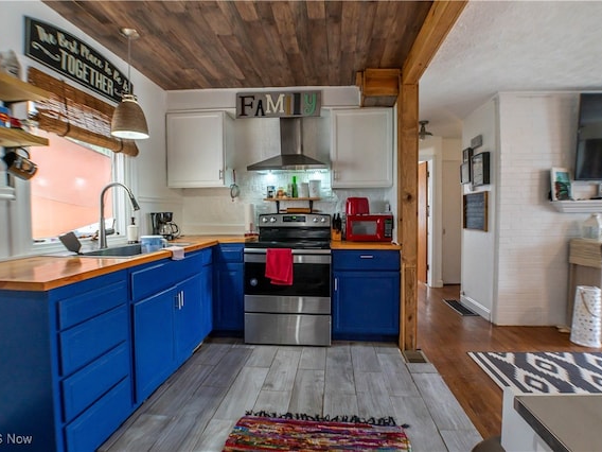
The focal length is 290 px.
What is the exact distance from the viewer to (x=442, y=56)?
7.52 ft

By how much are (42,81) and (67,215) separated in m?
0.84

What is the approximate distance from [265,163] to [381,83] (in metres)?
1.29

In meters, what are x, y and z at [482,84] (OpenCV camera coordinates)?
(1.76, -1.36, 2.77)

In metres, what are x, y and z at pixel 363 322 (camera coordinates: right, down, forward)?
(0.57, 0.87, 2.64)

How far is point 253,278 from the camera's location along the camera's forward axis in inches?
106

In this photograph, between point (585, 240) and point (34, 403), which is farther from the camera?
point (585, 240)

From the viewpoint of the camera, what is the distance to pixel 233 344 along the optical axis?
2.72 metres

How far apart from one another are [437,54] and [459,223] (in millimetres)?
3229

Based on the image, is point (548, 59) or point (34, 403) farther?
point (548, 59)

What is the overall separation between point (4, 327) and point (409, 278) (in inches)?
96.6

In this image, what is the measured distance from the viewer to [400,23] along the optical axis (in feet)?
6.36

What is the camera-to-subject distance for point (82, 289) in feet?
4.52

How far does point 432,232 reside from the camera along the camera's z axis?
4.66 m

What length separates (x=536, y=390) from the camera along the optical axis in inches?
76.0

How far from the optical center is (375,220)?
2.82 m

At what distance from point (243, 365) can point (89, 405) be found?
1.10 m

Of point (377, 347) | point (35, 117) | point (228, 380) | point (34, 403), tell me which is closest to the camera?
point (34, 403)

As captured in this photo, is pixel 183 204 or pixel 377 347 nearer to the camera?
pixel 377 347

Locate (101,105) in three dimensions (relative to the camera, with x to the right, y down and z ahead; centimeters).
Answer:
(-150, -90, 228)

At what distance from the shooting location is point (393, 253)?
2591 millimetres

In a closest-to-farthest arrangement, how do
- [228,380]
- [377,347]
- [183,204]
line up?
[228,380]
[377,347]
[183,204]

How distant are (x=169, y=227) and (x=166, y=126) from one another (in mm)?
1062
